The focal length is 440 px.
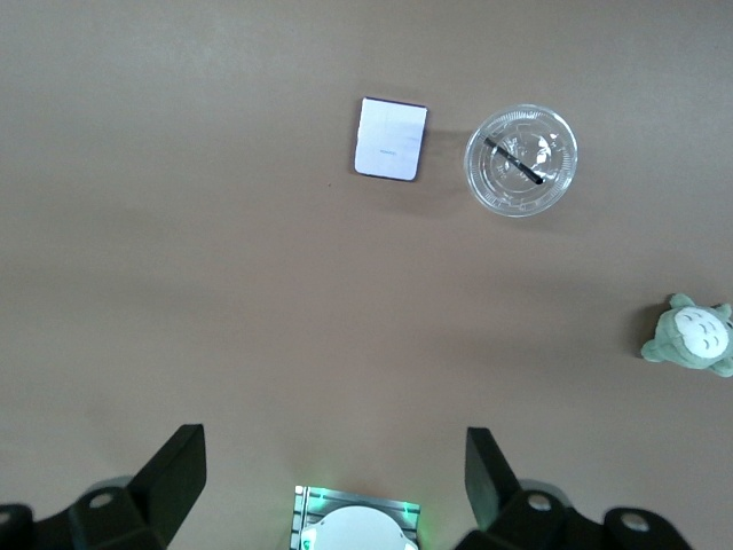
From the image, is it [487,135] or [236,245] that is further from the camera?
[236,245]

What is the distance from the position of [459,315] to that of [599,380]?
8.57 inches

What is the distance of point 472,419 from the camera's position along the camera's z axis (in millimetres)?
637

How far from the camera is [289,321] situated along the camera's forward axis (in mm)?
610

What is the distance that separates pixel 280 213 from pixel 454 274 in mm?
238

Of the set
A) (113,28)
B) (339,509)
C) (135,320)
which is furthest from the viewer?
(339,509)

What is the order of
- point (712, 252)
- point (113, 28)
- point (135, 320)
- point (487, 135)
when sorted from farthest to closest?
point (135, 320), point (712, 252), point (113, 28), point (487, 135)

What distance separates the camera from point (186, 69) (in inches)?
20.59

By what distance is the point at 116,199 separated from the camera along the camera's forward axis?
57.4 cm

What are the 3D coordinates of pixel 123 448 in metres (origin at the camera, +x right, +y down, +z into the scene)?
(-0.388, 0.270, 0.692)

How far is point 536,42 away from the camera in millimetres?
494

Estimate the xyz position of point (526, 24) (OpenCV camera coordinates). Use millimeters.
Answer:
(175, -281, 489)

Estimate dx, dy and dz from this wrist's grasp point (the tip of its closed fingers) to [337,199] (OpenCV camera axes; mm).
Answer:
(-30, -156, 395)

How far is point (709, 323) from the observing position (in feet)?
1.705

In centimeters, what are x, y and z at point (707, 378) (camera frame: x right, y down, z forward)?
(46.0, 13.9, 59.7)

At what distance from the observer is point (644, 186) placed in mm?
531

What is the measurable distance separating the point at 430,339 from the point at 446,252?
0.123 m

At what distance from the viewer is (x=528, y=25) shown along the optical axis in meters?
0.489

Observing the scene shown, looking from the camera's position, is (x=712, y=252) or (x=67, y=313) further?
(x=67, y=313)

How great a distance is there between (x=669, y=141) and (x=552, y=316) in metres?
0.248

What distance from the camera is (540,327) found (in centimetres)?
59.0

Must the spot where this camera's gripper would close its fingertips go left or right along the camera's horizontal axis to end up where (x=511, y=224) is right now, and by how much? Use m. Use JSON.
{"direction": "right", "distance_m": 0.189}

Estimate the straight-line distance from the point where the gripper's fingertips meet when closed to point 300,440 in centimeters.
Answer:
54.4

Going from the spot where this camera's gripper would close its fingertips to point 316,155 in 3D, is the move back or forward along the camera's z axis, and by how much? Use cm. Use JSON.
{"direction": "forward", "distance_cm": 38.0}

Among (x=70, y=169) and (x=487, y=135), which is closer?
(x=487, y=135)

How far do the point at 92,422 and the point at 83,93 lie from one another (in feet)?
1.571

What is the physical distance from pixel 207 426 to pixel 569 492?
55.6 cm
